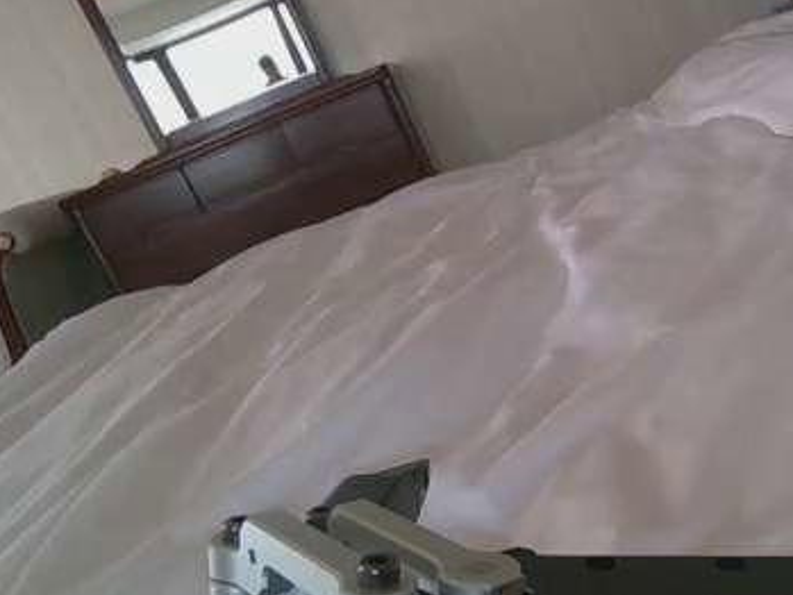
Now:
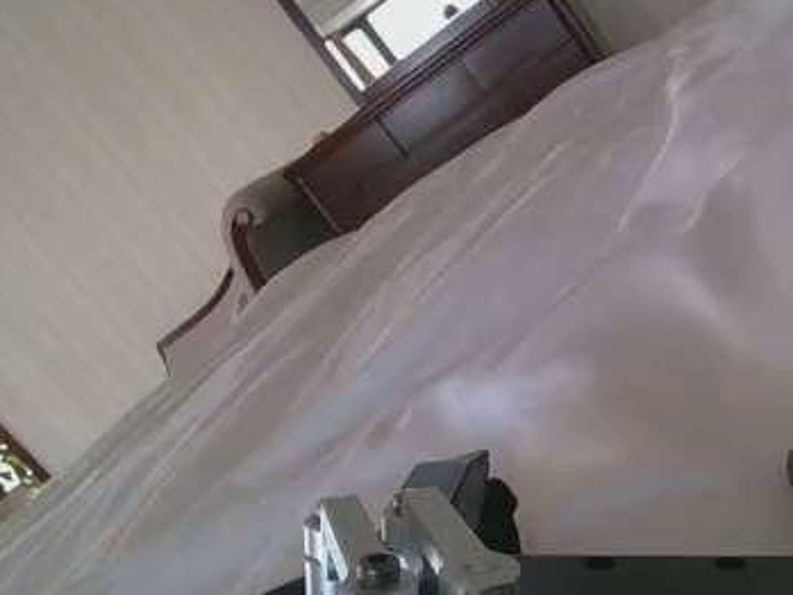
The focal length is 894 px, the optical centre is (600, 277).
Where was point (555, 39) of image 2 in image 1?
[381, 128]
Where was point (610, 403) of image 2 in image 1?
[594, 509]
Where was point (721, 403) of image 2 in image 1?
[690, 519]
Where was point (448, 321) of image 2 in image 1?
[380, 416]
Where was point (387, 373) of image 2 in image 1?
[323, 455]
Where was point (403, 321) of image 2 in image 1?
[326, 408]
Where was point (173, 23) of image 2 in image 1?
out of view
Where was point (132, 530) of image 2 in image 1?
[30, 574]
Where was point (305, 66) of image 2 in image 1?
[105, 96]
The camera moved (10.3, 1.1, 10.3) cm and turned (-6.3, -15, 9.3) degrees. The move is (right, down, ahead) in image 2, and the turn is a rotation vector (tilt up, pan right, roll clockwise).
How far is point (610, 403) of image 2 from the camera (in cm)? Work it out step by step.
Match in image 1: (594, 509)
Lens distortion: small
With the camera's turn undone = (594, 509) rotated by (6.3, 15, -9.3) degrees = (861, 392)
Parallax in x = 861 - 610 = 251 px
Pixels from centre = 861 - 600 = 261 px
Depth = (focal length * move right - pixels from centre * move ahead) / parallax = (894 * 10.3 - 261 * 10.3) / 251 = (9208.2 - 2688.3) / 251 = 6519.9 / 251 = 26.0 cm
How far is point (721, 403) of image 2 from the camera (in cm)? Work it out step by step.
Match in image 1: (690, 519)
Lens distortion: small
With the camera's turn undone = (690, 519) rotated by (6.3, 15, -9.3) degrees = (966, 391)
Parallax in x = 966 - 721 = 245 px
Pixels from centre = 966 - 600 = 366 px
Depth = (focal length * move right - pixels from centre * move ahead) / parallax = (894 * 10.3 - 366 * 10.3) / 245 = (9208.2 - 3769.8) / 245 = 5438.4 / 245 = 22.2 cm
